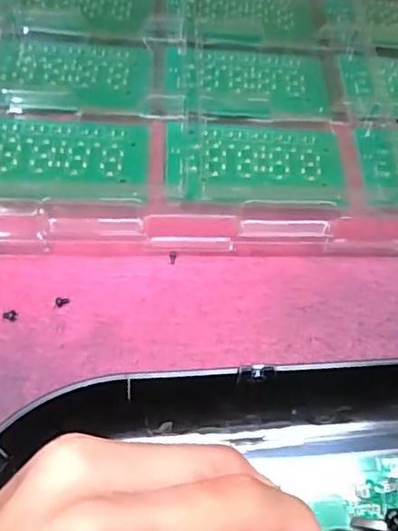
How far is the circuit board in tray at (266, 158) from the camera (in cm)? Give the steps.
Endpoints: (166, 159), (342, 168)
Physical size: about 10.3 cm
Apparent size = sqrt((342 - 166)^2 + (168 - 159)^2) = 176 px
Focal length: about 550 px
Distance from the camera = focal length * physical size / apparent size = 550 * 10.3 / 176 = 32.2 cm
